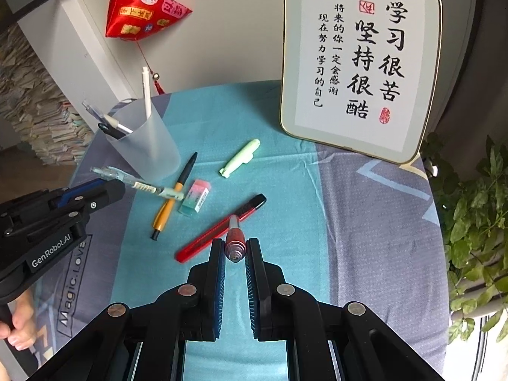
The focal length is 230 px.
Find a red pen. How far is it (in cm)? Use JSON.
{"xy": [191, 250], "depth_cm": 25.1}
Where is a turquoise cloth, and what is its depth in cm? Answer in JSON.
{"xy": [237, 375], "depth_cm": 16.9}
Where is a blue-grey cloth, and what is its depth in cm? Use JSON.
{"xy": [348, 224], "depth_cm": 23.0}
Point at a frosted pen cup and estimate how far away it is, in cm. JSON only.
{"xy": [149, 150], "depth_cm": 27.1}
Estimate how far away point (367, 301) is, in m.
0.181
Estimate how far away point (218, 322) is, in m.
0.073
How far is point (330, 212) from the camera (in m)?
0.242
